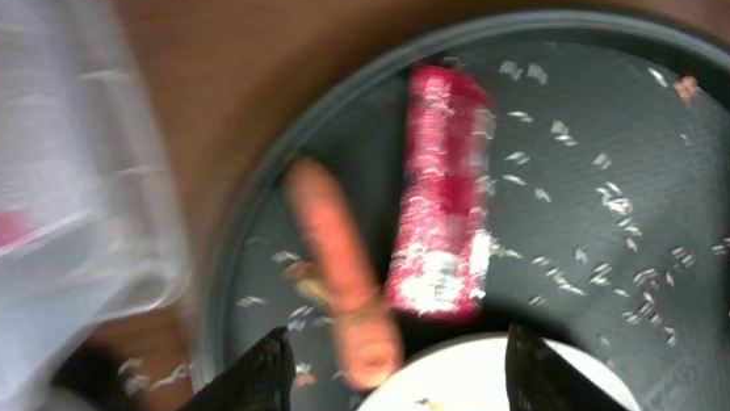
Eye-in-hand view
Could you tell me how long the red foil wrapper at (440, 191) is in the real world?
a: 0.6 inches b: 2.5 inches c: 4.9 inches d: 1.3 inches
c: 4.9 inches
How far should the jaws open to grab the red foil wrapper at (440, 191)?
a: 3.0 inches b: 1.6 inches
b: 1.6 inches
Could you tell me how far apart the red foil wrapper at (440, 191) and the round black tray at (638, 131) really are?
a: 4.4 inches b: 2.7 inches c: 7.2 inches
a: 4.4 inches
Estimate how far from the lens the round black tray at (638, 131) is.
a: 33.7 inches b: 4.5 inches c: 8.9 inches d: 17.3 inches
c: 8.9 inches
